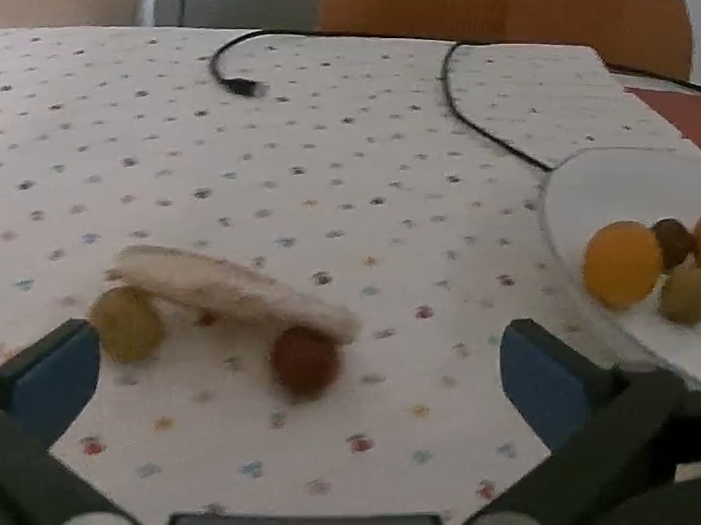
Along the viewing direction, how far away is the white plate?
Options: 34.3 centimeters | 23.9 centimeters | 71.1 centimeters | 49.4 centimeters
Answer: 34.3 centimeters
Exceeds 4 centimeters in width: the dark brown fruit near (302, 359)?
Options: Yes | No
Answer: No
